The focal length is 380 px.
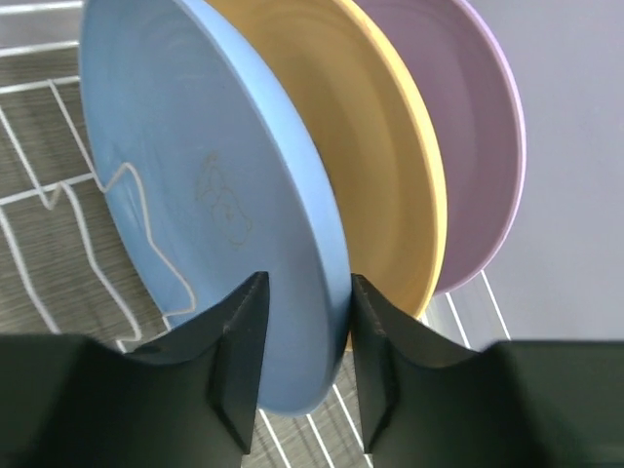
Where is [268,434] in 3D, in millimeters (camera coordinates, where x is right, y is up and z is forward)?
(-35, -154, 292)

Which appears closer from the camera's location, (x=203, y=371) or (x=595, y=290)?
(x=203, y=371)

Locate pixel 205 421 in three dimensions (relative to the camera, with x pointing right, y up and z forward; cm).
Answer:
(-2.0, -3.4, 6.9)

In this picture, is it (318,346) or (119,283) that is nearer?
(318,346)

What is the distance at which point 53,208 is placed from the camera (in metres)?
0.238

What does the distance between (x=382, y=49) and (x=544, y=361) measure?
11.6cm

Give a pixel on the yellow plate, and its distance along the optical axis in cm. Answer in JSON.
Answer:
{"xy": [380, 166], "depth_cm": 15.0}

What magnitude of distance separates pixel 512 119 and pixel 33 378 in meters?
0.181

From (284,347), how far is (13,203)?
0.196 meters

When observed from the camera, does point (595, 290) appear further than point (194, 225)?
Yes

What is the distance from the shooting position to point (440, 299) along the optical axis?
1.392 feet

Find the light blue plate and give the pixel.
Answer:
(195, 166)

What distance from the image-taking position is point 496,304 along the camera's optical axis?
0.391 metres

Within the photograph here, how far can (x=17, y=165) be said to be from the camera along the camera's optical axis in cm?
23.1

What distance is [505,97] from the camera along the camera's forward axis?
0.531 ft

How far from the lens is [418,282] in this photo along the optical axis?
0.151 meters

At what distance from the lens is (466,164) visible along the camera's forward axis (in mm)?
190

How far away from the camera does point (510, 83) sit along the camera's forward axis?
0.159m

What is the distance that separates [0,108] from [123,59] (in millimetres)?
123

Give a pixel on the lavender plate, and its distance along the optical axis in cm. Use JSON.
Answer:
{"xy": [468, 127], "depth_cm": 18.1}
